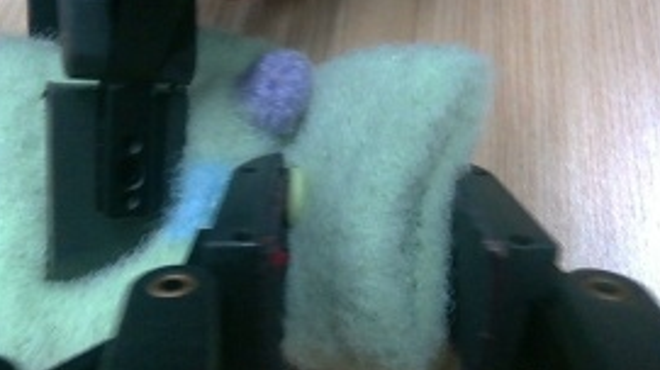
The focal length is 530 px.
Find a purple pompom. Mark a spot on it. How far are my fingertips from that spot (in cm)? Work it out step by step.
Where the fingertips would meet: at (354, 220), depth: about 11.4 cm
Purple pompom: at (278, 79), depth: about 10.2 cm
Ahead = object depth - fingertip depth = 10.2 - 11.4 = -1.2 cm
Right of the fingertips: about -1.5 cm
Down from the fingertips: about -2.8 cm
Total distance = sqrt(ahead^2 + right^2 + down^2) = sqrt((-1.2)^2 + (-1.5)^2 + (-2.8)^2) = 3.4 cm
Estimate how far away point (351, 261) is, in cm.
8.0
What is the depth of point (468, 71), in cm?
9.2
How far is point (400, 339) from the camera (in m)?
0.078
